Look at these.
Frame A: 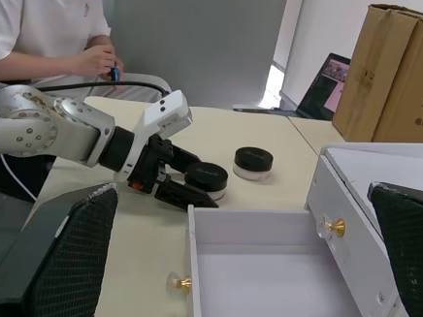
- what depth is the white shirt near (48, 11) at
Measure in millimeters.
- 1004 mm
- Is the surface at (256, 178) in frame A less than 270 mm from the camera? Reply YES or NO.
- NO
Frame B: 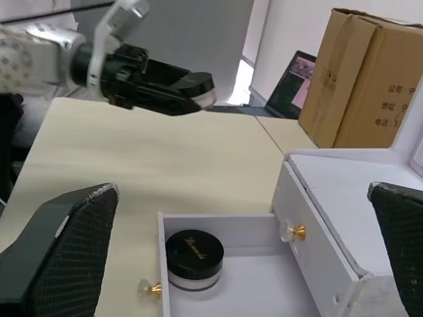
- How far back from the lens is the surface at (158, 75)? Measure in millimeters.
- 388 mm
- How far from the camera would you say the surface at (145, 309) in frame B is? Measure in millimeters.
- 319 mm
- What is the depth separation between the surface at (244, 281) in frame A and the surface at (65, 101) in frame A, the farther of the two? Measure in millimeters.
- 57 mm
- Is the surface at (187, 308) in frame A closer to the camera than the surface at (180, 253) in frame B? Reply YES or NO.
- YES
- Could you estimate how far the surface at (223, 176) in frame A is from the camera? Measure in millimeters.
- 458 mm
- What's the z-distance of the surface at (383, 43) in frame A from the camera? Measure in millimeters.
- 620 mm
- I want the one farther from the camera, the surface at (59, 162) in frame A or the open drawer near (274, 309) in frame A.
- The surface at (59, 162) in frame A
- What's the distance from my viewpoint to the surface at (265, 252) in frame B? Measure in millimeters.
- 388 mm
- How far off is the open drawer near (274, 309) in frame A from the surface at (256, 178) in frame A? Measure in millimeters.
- 227 mm
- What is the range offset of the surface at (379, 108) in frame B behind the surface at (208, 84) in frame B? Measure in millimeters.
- 258 mm
